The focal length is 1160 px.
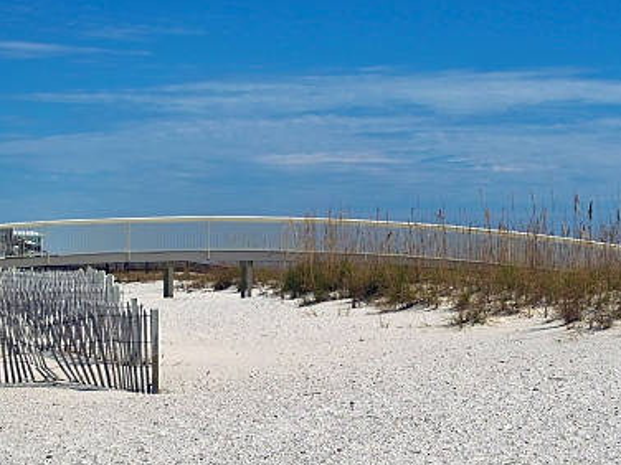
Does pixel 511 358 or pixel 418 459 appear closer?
pixel 418 459

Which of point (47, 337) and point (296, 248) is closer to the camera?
point (47, 337)

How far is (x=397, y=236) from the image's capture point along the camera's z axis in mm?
18163

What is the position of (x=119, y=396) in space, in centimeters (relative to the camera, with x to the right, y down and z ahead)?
(-133, 115, 806)

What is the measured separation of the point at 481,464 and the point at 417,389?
2510mm

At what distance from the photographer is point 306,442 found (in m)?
6.14

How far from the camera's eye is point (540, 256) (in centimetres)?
1413

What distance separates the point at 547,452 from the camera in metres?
5.70

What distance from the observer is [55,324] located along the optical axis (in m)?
8.97

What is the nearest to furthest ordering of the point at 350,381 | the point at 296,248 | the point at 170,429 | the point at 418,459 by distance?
1. the point at 418,459
2. the point at 170,429
3. the point at 350,381
4. the point at 296,248

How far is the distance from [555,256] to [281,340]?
359 cm

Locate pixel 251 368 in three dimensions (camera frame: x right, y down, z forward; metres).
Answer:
(-0.51, 1.19, 10.07)

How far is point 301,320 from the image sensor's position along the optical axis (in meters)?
14.8

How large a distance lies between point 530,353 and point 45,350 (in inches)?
156

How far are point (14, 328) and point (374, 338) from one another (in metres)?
4.42

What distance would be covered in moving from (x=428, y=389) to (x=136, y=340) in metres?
2.14

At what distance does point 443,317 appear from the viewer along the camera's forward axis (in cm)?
1315

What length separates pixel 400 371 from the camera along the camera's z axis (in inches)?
360

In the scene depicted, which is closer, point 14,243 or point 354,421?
point 354,421

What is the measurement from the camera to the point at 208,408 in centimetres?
752

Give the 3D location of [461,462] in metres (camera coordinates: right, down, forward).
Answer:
(0.73, 1.11, 5.55)

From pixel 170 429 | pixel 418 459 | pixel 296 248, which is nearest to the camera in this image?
pixel 418 459

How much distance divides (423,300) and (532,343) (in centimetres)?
422
